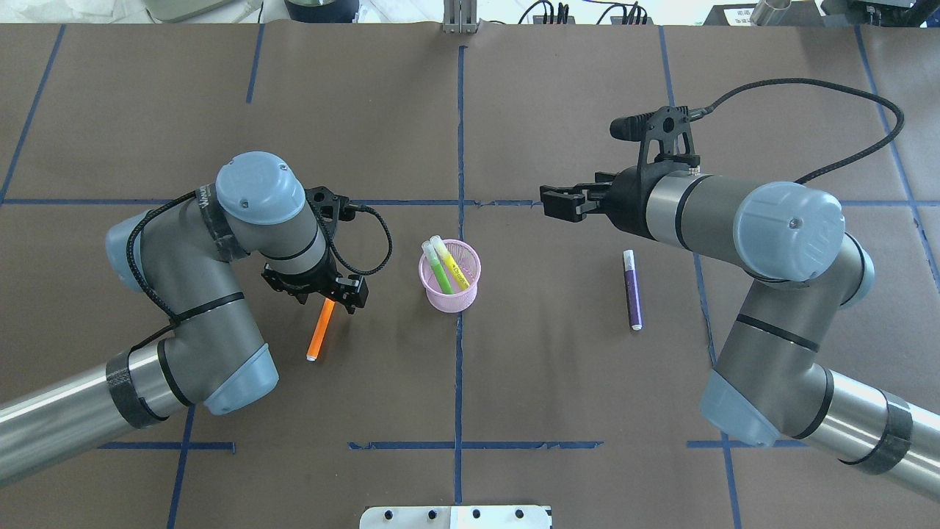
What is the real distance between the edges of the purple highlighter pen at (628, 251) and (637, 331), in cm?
13.5
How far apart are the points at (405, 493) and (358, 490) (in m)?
0.069
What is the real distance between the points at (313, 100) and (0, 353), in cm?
64.4
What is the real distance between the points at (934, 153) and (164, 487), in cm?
140.0
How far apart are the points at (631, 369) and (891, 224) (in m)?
0.541
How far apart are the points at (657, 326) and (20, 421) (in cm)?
79.3
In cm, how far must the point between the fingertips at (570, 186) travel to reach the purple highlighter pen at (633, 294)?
25.1
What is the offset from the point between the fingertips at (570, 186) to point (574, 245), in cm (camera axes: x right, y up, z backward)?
4.3, -7.0, -19.0
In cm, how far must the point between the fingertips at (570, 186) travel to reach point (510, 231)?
22.0
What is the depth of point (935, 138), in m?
0.949
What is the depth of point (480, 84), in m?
0.986
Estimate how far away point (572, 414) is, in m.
0.774
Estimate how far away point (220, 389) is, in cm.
51.2
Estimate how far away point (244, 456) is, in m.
0.747
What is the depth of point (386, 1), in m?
1.201
